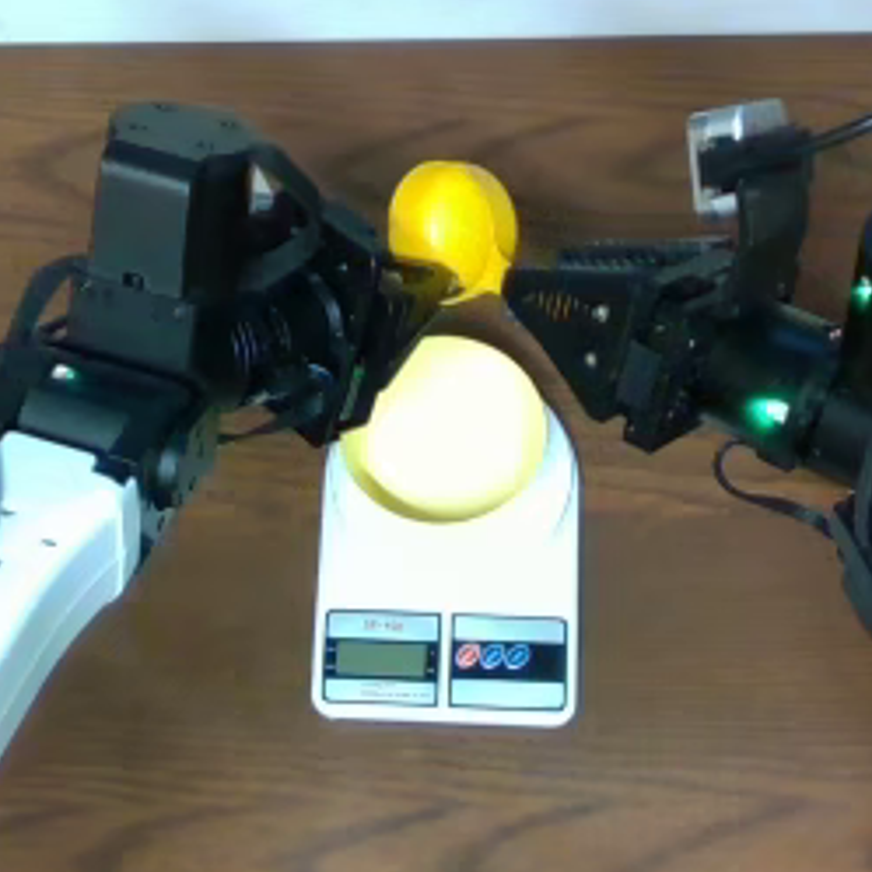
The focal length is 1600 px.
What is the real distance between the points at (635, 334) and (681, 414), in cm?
4.2
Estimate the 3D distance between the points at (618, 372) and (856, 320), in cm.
10.9
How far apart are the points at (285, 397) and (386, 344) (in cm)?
5.7
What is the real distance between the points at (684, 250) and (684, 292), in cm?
4.8
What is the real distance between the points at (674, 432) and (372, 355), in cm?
13.6
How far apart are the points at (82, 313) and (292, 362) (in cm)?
10.4
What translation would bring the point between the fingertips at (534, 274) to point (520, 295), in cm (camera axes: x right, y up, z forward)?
-0.8, -1.3, -1.9
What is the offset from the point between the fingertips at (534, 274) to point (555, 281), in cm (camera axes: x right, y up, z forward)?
0.5, -1.1, -3.6
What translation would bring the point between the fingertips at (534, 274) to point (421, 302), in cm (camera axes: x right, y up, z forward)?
-5.1, -1.3, -0.3
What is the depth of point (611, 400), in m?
0.675
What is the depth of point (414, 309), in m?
0.714
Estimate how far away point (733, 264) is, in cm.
67.5
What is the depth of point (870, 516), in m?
0.594
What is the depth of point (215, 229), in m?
0.605
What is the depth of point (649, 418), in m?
0.652
